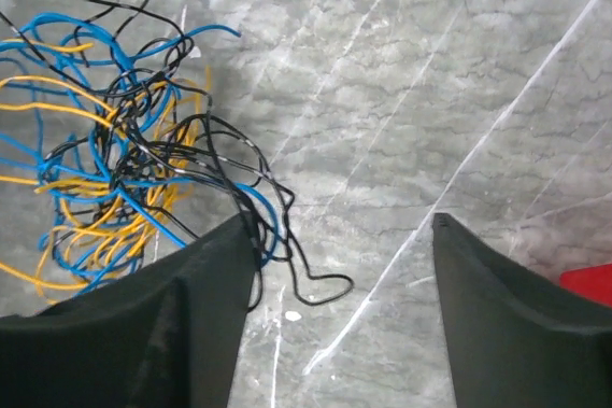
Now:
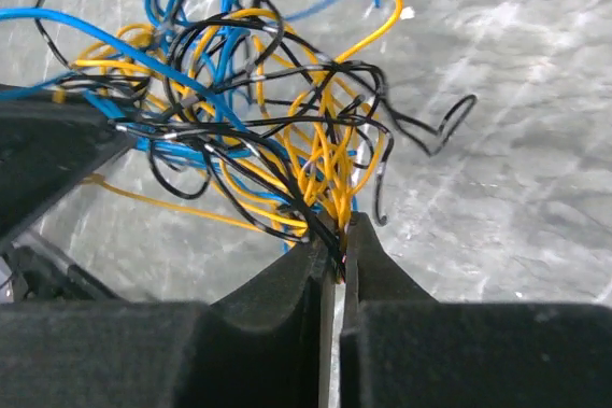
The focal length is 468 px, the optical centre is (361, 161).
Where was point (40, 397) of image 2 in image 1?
on the gripper
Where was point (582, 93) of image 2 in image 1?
[344, 124]
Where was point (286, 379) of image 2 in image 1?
on the gripper
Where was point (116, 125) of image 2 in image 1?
moved
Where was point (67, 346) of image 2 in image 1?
on the gripper
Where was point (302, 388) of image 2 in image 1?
on the gripper
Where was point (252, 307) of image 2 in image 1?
on the gripper
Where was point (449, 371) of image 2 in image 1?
on the gripper
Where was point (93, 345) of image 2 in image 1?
on the gripper
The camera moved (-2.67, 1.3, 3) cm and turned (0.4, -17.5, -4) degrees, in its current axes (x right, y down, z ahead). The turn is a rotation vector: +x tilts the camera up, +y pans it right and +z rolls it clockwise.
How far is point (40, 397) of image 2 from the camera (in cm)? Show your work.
In image 1: it moves with the camera, so can't triangulate
Estimated depth ≈ 2.9 cm
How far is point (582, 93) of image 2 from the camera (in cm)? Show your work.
In image 1: (344, 124)
Lens distortion: small
Corrected for the turn = (344, 124) rotated by (-0.4, 17.5, 4) degrees = (493, 130)
Shift in x = 493 − 582 = -89 px
Pixels from centre = 493 − 361 = 132 px
Depth = (focal length × move right − pixels from centre × move ahead) / shift = (468 × (-2.67) − 132 × 3) / (-89) = (-1249.56 − 396) / (-89) = -1645.56 / (-89) = 18.5 cm
